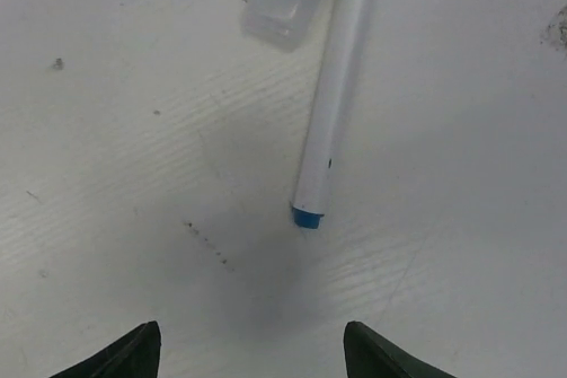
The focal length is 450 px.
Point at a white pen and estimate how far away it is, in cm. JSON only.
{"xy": [334, 104], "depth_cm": 17.4}
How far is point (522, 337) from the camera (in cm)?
19.8
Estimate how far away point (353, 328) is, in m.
0.138
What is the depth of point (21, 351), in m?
0.192
